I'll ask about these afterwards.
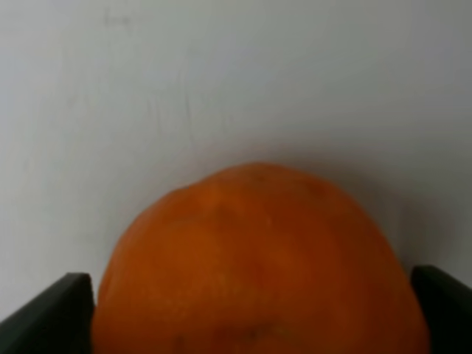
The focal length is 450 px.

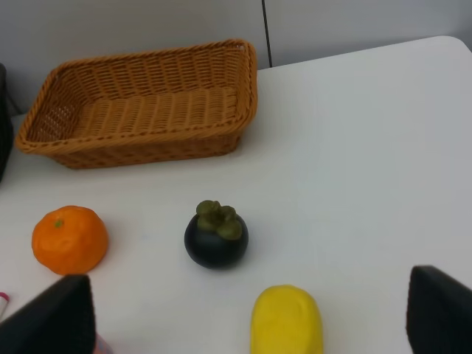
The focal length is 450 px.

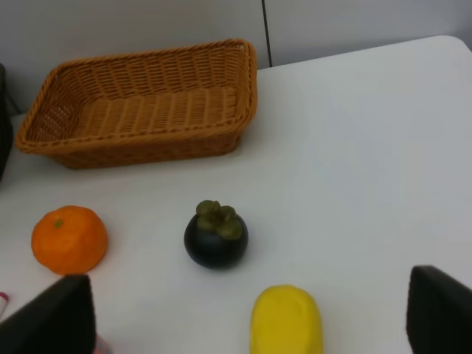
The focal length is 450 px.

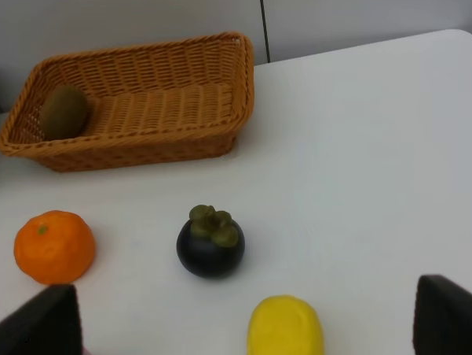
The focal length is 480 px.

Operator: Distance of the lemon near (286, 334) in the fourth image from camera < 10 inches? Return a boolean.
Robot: False
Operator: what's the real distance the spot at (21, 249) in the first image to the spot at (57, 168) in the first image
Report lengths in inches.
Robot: 1.4 inches
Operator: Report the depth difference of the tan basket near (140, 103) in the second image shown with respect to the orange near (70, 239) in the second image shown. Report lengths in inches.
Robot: 9.4 inches
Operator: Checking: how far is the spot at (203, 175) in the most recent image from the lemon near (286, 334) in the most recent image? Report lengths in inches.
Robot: 9.7 inches
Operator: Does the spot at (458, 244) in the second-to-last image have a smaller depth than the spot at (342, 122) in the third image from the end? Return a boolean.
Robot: True
